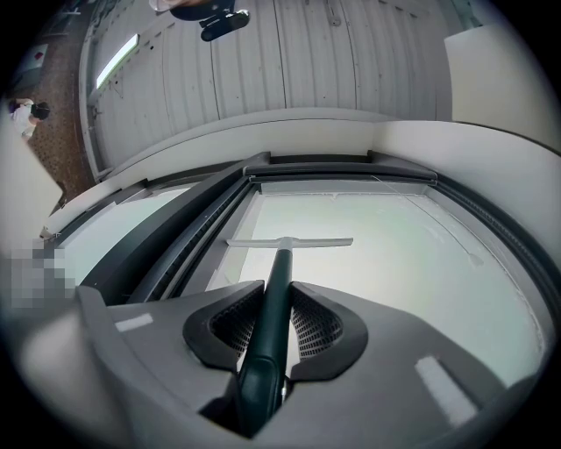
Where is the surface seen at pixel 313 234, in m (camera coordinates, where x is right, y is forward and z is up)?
(0.069, 0.285, -0.032)

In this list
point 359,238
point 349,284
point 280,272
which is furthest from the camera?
point 359,238

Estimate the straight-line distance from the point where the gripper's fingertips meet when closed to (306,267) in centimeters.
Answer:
12.1

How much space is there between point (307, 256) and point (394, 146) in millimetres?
991

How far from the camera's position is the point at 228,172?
0.390 meters

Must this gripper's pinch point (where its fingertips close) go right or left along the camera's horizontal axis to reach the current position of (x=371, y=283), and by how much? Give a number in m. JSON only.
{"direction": "right", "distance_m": 0.146}

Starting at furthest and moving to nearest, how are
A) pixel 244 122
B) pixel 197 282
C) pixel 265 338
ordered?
pixel 244 122 → pixel 197 282 → pixel 265 338

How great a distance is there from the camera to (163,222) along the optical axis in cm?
15.4

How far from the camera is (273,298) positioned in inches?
3.80

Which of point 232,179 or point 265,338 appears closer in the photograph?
point 265,338

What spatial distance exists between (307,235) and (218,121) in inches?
52.24

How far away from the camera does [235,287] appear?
0.089 m

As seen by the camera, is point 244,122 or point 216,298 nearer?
point 216,298

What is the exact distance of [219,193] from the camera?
29.8 cm

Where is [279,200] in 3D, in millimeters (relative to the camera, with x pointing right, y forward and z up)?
(-9, 441, 65)

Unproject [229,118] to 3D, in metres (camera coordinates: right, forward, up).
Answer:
(-0.469, 0.976, 0.900)

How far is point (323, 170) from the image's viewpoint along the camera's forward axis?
1.321 ft

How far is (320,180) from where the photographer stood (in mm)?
421

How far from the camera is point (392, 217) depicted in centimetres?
31.4

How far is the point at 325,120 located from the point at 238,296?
48.18 inches

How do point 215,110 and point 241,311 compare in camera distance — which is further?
point 215,110

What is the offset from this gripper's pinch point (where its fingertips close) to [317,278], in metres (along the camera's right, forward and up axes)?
(0.063, 0.088, -0.039)

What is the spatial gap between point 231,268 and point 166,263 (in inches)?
4.31

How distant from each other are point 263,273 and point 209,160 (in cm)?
128.9

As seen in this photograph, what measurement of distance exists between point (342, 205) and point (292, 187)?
17.7 centimetres

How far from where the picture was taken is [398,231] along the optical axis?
0.264 m

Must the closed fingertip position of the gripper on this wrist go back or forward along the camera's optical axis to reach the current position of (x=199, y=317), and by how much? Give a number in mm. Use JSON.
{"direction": "back", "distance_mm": 61}
